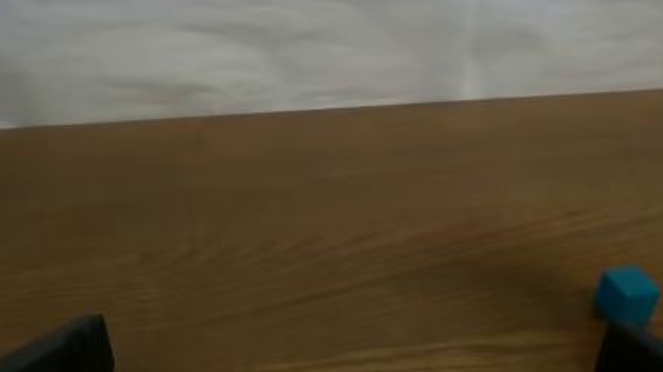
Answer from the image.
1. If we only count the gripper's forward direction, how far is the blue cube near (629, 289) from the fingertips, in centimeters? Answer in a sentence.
The blue cube near (629, 289) lies ahead of the gripper tips, along the gripper axis, by 19.7 cm.
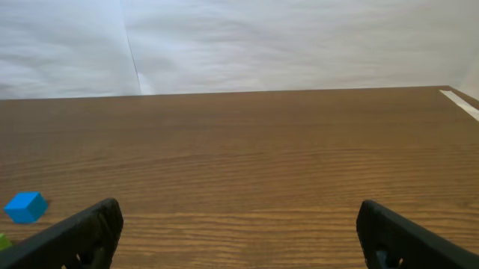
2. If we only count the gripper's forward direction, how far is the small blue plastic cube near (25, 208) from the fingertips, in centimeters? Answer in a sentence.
The small blue plastic cube near (25, 208) lies ahead of the gripper tips, along the gripper axis, by 14.2 cm.
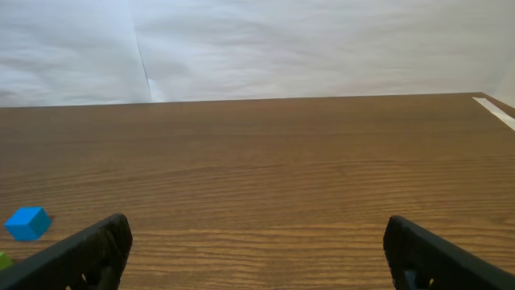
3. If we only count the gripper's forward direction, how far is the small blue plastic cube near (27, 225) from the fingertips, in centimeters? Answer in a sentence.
The small blue plastic cube near (27, 225) lies ahead of the gripper tips, along the gripper axis, by 14.2 cm.
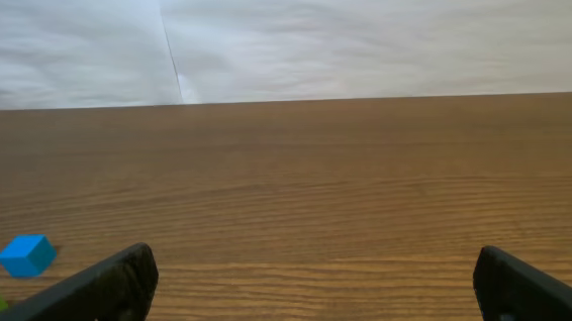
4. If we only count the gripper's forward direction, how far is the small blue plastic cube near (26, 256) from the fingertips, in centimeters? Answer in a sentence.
The small blue plastic cube near (26, 256) lies ahead of the gripper tips, along the gripper axis, by 14.2 cm.
